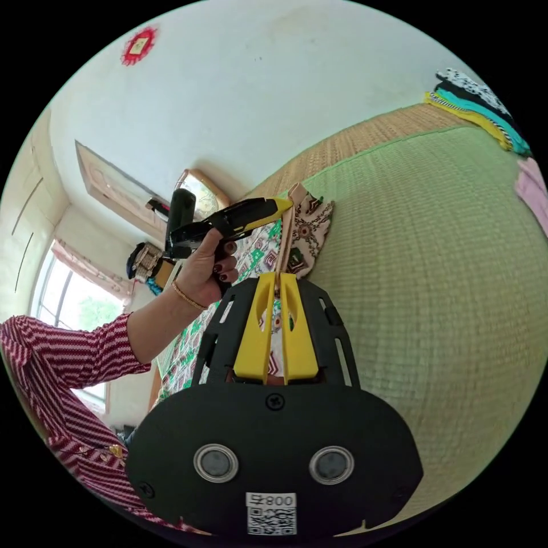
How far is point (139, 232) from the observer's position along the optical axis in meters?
1.72

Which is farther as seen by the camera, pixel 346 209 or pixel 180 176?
pixel 180 176

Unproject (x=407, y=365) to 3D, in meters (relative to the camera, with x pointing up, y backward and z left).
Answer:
(-0.089, -0.121, -0.134)

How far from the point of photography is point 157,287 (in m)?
2.17

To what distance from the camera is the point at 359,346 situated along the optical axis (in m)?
0.17

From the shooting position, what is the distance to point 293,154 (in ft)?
2.14

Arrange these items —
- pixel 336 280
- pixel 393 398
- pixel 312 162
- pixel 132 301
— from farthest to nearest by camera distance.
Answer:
pixel 132 301 → pixel 312 162 → pixel 336 280 → pixel 393 398

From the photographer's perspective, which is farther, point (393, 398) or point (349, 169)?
point (349, 169)

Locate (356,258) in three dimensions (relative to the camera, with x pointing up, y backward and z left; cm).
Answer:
(3.2, -22.6, -11.8)

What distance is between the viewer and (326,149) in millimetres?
476

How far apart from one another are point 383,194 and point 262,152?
0.70 metres

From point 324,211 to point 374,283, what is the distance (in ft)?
0.60

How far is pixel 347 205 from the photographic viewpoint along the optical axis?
0.942 ft

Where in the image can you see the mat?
(434, 274)

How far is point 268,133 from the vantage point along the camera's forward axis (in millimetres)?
570

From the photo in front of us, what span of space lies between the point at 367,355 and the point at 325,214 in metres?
0.26

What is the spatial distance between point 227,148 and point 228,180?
0.21 metres

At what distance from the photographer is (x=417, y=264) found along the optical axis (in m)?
0.16
